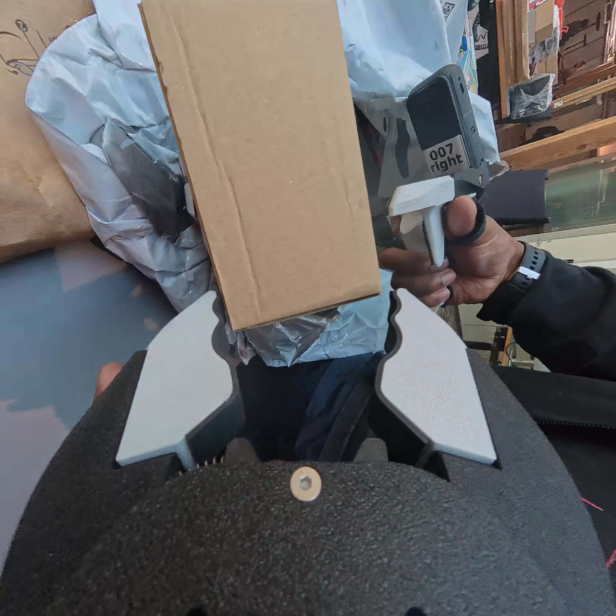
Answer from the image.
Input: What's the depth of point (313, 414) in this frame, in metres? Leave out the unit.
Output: 0.323
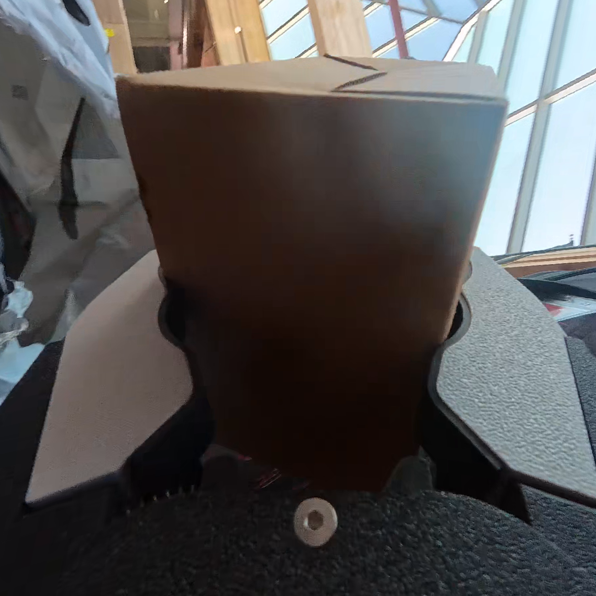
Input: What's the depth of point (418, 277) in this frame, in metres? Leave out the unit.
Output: 0.078
